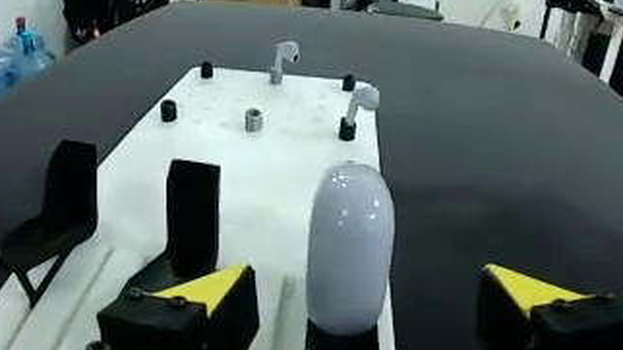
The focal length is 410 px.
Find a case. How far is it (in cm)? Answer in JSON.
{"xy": [351, 244], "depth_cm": 9.9}
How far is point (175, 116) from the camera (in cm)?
25.3
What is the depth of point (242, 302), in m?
0.099
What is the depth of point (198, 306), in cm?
7.5
